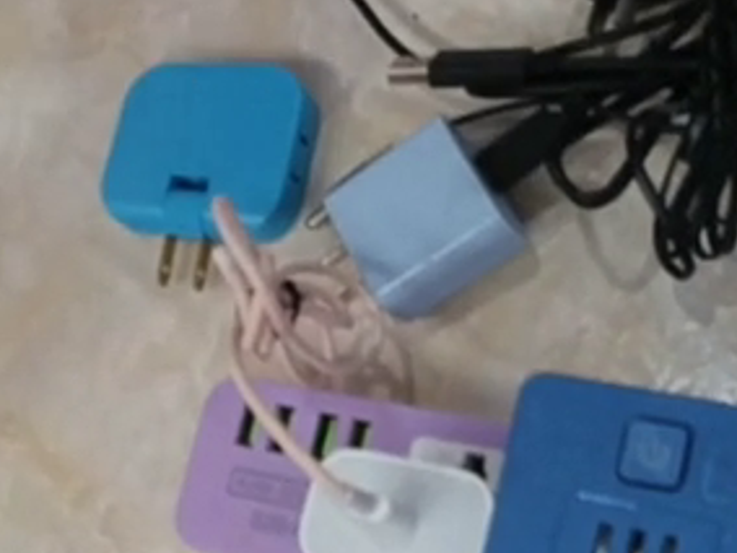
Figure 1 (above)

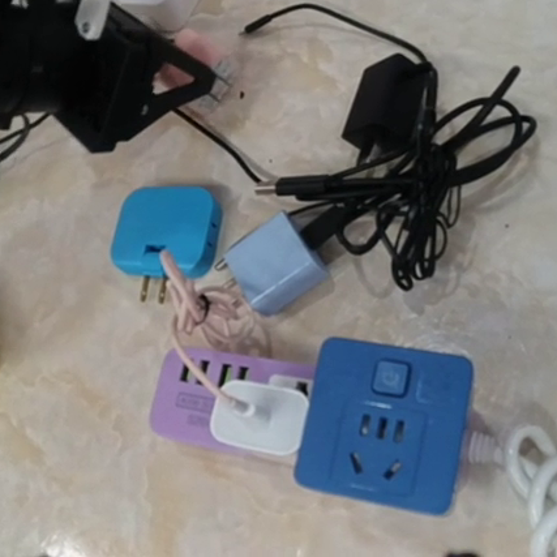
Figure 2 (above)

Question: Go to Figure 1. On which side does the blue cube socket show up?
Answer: right

